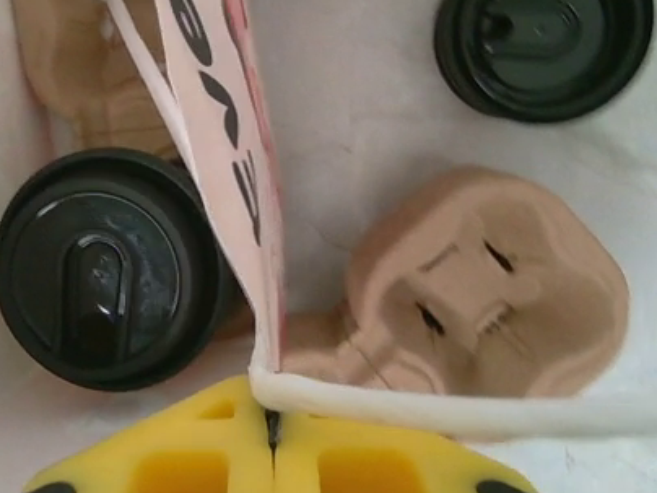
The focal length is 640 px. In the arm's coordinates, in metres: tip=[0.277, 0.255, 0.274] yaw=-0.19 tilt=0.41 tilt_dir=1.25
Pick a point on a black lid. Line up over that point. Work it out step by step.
Black lid: pixel (547, 21)
Where the gripper would land: (243, 209)
Offset right in the image ≈ 0.146 m
Offset up in the image ≈ 0.094 m
Image right, in the arm's axes = (cos(yaw), sin(yaw)) = (cos(-0.19), sin(-0.19)) = (0.982, -0.189)
Image up, in the arm's axes = (-sin(yaw), cos(yaw)) = (0.189, 0.982)
Move = offset right × image right + offset up × image up = 0.146 × (0.982, -0.189) + 0.094 × (0.189, 0.982) = (0.161, 0.065) m
New position = tip + move = (0.277, 0.255) + (0.161, 0.065) = (0.438, 0.320) m
Length of the move = √(0.161² + 0.065²) = 0.174 m
Lined up before moving (within 0.02 m)? 0.174 ≥ 0.02, so no
